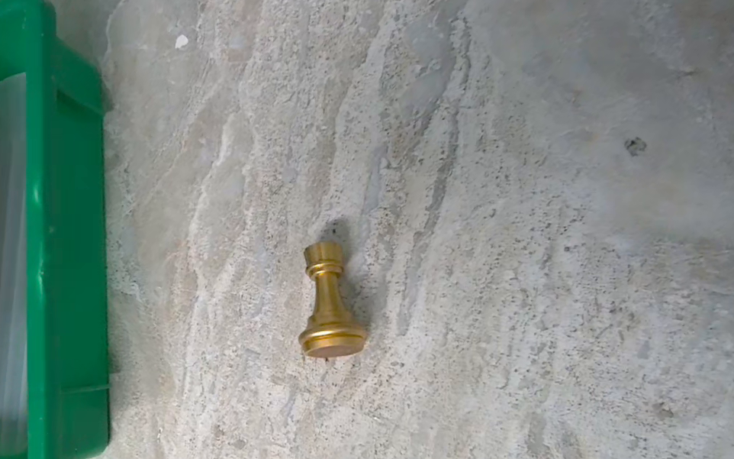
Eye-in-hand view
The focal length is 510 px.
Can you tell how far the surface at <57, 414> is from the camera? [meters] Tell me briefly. The surface at <57, 414> sits about 0.205 m away.
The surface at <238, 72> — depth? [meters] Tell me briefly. 0.270 m or so.
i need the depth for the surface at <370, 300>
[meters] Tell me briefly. Somewhere near 0.237 m.
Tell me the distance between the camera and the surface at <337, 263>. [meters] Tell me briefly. The surface at <337, 263> sits about 0.230 m away.
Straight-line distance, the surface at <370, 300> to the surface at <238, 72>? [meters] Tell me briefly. About 0.130 m.
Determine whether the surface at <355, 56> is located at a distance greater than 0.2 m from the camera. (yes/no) Yes
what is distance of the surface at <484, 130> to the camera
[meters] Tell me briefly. Its depth is about 0.239 m.
